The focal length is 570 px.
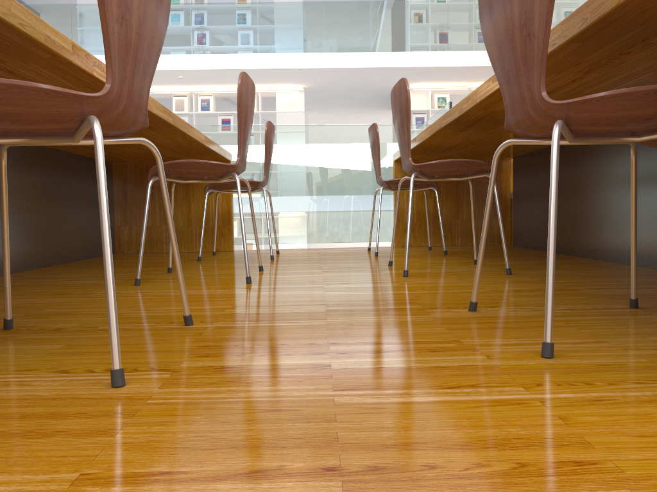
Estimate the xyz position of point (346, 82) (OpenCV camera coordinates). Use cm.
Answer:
(29, -263, 916)

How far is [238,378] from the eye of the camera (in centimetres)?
77

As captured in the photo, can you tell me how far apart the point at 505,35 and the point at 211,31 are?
798cm

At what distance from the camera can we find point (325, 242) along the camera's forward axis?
3.72 m

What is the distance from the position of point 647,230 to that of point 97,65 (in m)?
1.94

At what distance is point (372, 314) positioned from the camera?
4.08 feet

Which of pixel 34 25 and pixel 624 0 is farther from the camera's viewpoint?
pixel 34 25

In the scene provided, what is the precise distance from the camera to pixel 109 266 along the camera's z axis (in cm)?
75

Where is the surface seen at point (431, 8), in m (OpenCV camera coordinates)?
(1.50, -3.47, 8.30)

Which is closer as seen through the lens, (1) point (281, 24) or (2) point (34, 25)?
(2) point (34, 25)

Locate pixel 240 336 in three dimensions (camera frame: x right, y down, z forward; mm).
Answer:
(-160, 165, 1039)

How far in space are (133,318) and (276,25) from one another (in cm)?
779

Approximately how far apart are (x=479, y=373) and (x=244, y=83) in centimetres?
138

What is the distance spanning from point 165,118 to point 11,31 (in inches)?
37.9

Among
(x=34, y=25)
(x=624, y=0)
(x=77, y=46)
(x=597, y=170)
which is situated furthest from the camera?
(x=597, y=170)

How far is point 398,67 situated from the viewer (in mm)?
8254

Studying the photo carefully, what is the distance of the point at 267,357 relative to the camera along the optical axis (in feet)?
2.89

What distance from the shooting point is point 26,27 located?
1036 millimetres

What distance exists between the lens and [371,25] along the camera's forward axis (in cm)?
830

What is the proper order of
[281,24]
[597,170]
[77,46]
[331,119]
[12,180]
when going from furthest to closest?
[331,119], [281,24], [597,170], [12,180], [77,46]

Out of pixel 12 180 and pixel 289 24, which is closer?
pixel 12 180

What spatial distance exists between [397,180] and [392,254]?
2.30 feet

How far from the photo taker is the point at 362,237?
12.3ft
